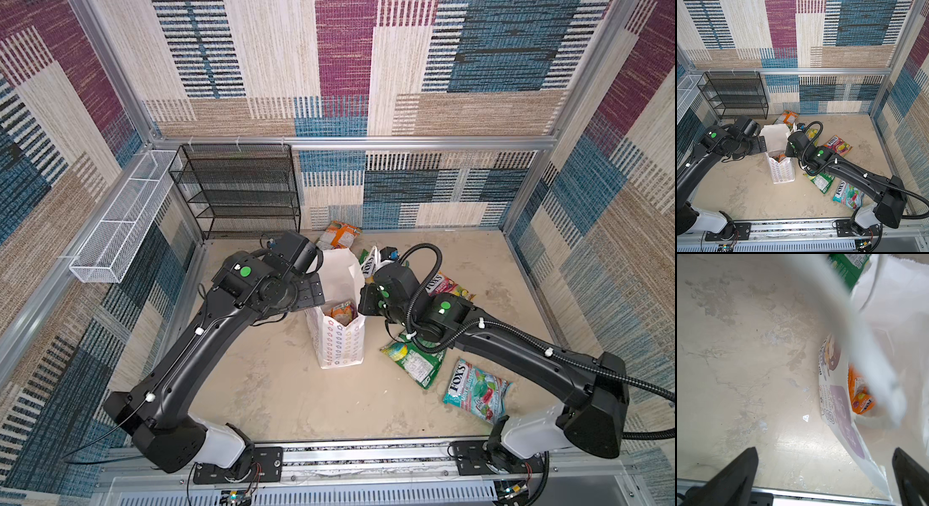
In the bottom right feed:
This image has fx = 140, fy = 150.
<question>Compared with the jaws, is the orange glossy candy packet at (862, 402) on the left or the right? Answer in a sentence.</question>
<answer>To line up with the orange glossy candy packet at (862, 402), the gripper must shift right.</answer>
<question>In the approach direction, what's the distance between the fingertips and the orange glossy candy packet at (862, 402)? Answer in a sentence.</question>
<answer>Measured along the approach axis, the fingertips are short of the orange glossy candy packet at (862, 402) by 7.7 inches.</answer>
